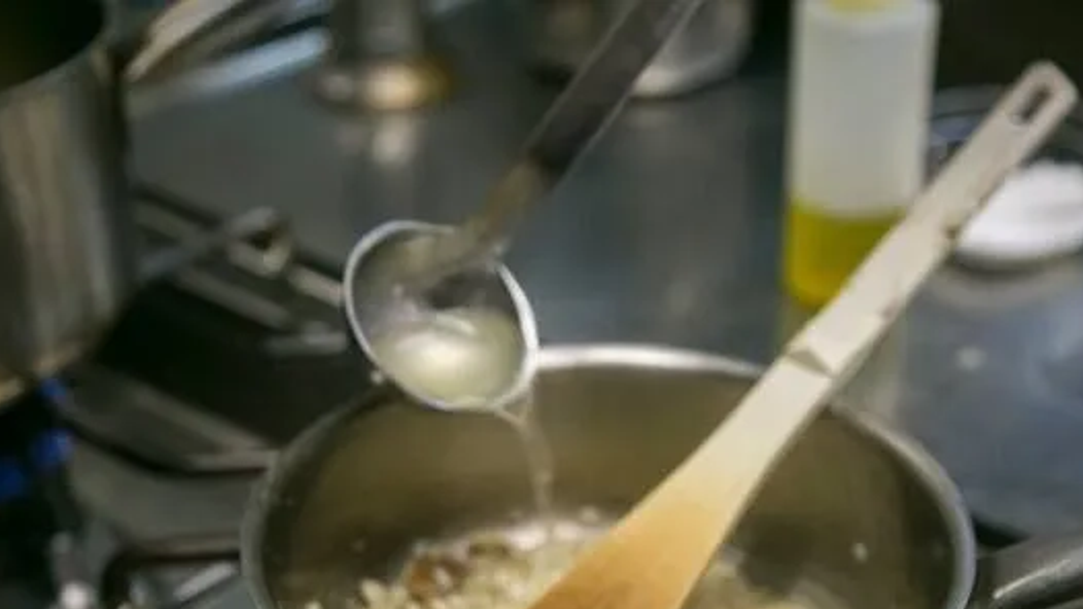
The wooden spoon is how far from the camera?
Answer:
0.873 metres
